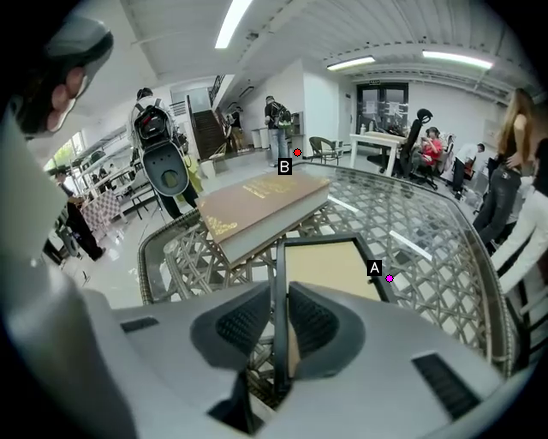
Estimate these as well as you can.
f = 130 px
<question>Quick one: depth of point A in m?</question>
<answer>0.12 m.</answer>
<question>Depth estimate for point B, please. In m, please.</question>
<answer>3.26 m.</answer>
